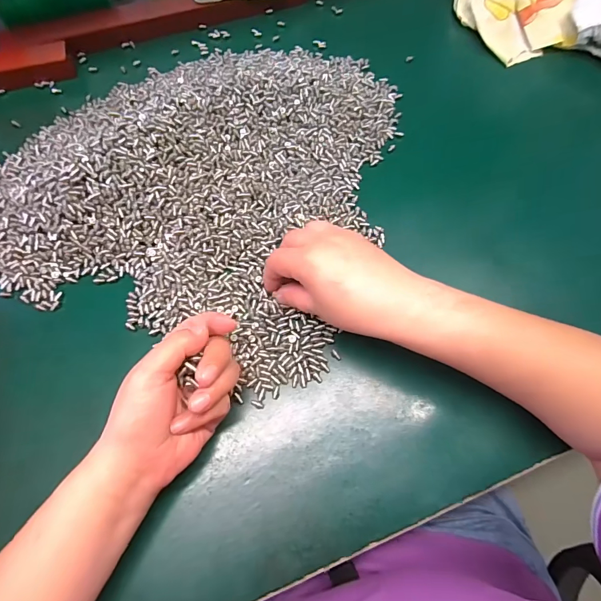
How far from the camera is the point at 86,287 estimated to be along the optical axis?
0.354 m

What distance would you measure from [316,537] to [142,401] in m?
0.155

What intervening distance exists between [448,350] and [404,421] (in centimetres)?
8.1

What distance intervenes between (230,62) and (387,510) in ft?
1.686

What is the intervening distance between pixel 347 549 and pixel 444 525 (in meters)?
0.241

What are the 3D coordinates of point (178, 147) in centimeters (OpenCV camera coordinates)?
(-12.4, -15.8, 37.4)

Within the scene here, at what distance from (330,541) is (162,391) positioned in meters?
0.157

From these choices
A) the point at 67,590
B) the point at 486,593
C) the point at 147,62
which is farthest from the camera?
the point at 147,62

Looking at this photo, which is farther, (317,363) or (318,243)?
(317,363)

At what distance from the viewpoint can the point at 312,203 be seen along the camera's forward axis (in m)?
0.369

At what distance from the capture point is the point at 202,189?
14.46 inches

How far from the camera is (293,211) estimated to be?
36.8cm

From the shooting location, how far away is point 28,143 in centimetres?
41.0

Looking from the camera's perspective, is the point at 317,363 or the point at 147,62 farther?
the point at 147,62

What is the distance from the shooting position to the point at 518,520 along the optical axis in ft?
1.527

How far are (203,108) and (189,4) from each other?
21.6 centimetres

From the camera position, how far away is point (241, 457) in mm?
293

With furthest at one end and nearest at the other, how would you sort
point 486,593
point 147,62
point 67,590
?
point 147,62, point 486,593, point 67,590

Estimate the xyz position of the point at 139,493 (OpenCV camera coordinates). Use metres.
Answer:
(-0.101, 0.121, 0.245)

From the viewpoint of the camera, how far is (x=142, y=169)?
359mm

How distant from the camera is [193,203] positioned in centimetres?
36.0

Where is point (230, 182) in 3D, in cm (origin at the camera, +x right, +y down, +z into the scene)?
(-7.3, -12.4, 38.3)
